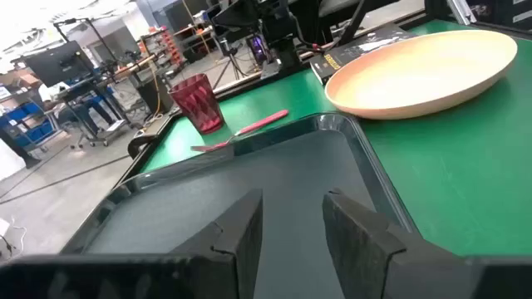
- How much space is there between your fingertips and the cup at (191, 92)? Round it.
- 43 cm
